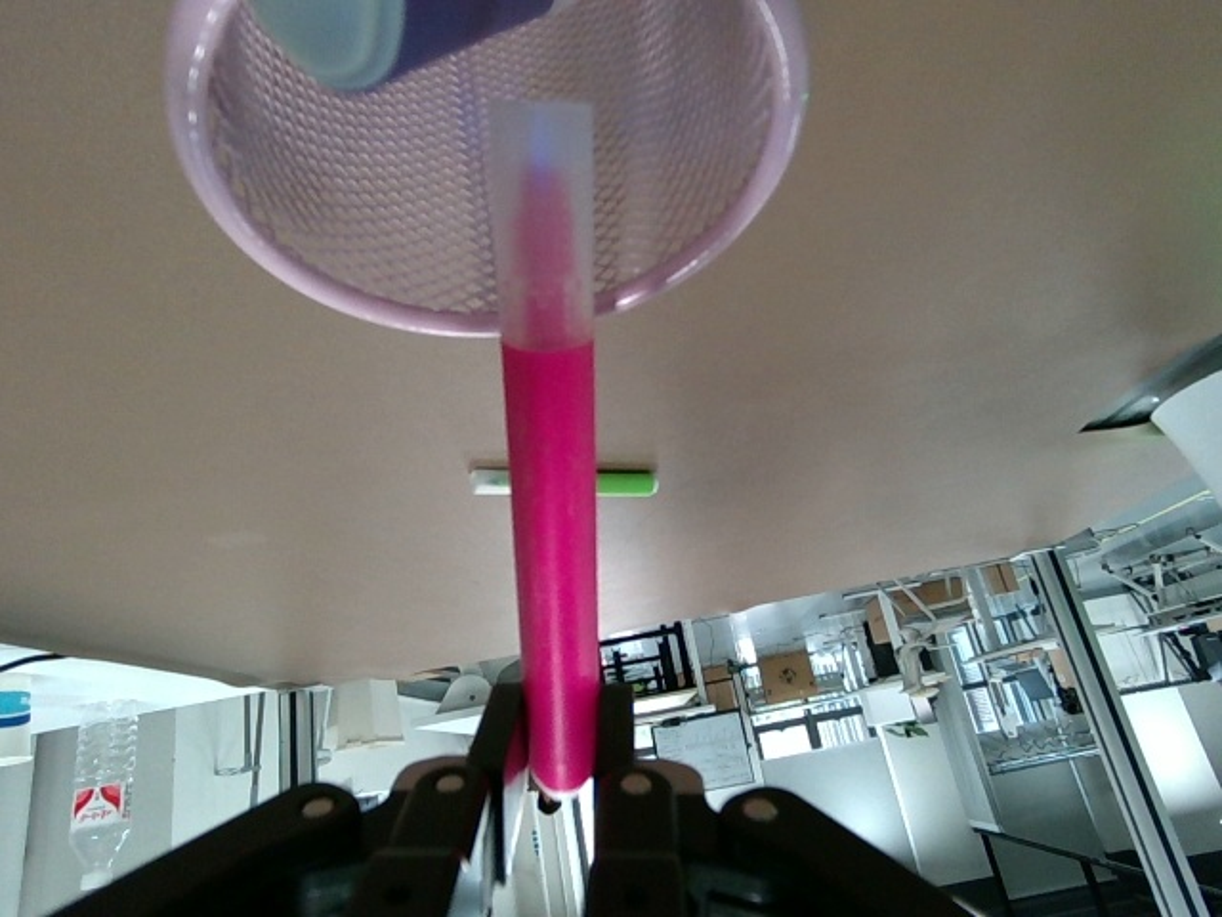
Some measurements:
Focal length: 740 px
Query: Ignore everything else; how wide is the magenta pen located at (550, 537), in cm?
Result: 1.5 cm
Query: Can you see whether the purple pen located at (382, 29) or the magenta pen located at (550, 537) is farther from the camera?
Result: the magenta pen
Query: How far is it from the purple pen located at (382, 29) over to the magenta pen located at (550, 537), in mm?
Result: 81 mm
